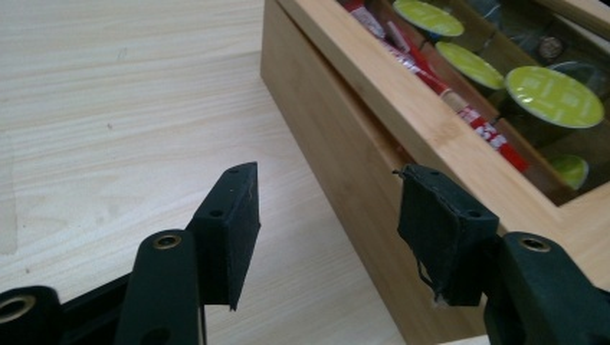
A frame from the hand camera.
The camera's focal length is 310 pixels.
Input: the camera and pixel column 68, row 16 less than 20 in apart?
Output: yes
Input: dist pixel column 413, row 268 to pixel column 167, row 219?
Output: roughly 5.5 in
Input: How far does pixel column 127, row 108 sit from pixel column 354, row 243?
Output: roughly 7.4 in
Input: What's the z-distance of pixel column 167, row 219 from the camera?
Output: roughly 7.3 in
Input: What's the length of the vector from pixel column 68, row 16 to pixel column 486, row 86?
Output: roughly 13.5 in
Input: How far off is pixel column 354, row 243 from whoever took this picture?
Output: roughly 7.6 in
